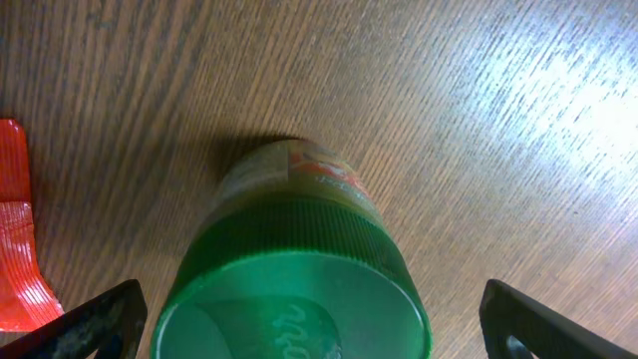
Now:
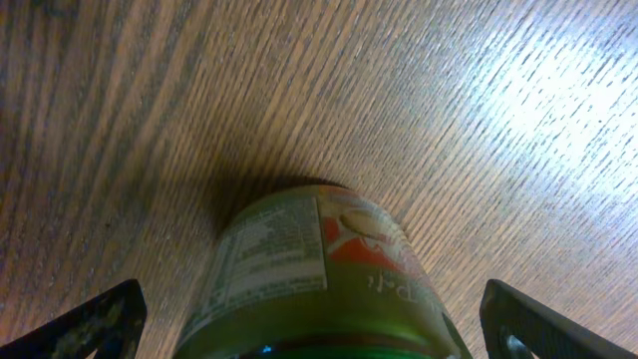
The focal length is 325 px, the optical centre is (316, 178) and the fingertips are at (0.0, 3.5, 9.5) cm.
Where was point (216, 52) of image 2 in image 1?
[213, 47]
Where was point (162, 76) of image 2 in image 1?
[176, 65]
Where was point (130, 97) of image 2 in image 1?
[153, 81]
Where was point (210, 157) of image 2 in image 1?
[212, 123]
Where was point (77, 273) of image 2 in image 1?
[114, 221]
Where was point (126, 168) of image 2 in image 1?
[151, 135]
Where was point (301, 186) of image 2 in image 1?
[279, 140]
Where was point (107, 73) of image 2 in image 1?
[137, 65]
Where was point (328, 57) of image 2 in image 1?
[292, 46]
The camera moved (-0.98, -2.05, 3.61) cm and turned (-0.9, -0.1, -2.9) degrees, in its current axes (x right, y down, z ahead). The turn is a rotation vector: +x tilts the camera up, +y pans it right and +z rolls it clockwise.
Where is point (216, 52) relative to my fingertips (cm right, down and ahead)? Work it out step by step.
Match in image 1: (213, 47)
Lens distortion: small
Without the rotation = (213, 47) rotated by (0.9, 0.1, 2.9) degrees = (220, 36)
Disparity in y = 36 - 52 = -16 px
Pixels from centre = 36 - 178 = -142 px
Depth = (focal length × move down - pixels from centre × move ahead) / disparity = (325 × (-2.05) - (-142) × 3.61) / (-16) = (-666.25 - (-512.62)) / (-16) = -153.63 / (-16) = 9.6 cm
Right of the camera = (x - centre x) × depth / focal length = (216 - 316) × 9.6 / 325 = -3.0 cm
Down from the camera = (y - centre y) × depth / focal length = (52 - 178) × 9.6 / 325 = -3.7 cm
Offset = (right, down, depth) - fingertips = (-3.0, -3.7, 9.6) - (0.0, 3.5, 9.5) = (-3.0, -7.2, 0.1) cm
Is that point where the fingertips would close? no
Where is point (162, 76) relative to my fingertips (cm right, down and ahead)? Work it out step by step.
Match in image 1: (176, 65)
Lens distortion: small
Without the rotation = (176, 65) rotated by (0.9, 0.1, 2.9) degrees = (182, 52)
Disparity in y = 52 - 76 = -24 px
Pixels from centre = 52 - 178 = -126 px
Depth = (focal length × move down - pixels from centre × move ahead) / disparity = (325 × (-2.05) - (-126) × 3.61) / (-24) = (-666.25 - (-454.86)) / (-24) = -211.39 / (-24) = 8.8 cm
Right of the camera = (x - centre x) × depth / focal length = (162 - 316) × 8.8 / 325 = -4.2 cm
Down from the camera = (y - centre y) × depth / focal length = (76 - 178) × 8.8 / 325 = -2.8 cm
Offset = (right, down, depth) - fingertips = (-4.2, -2.8, 8.8) - (0.0, 3.5, 9.5) = (-4.2, -6.3, -0.7) cm
Is that point where the fingertips would close? no
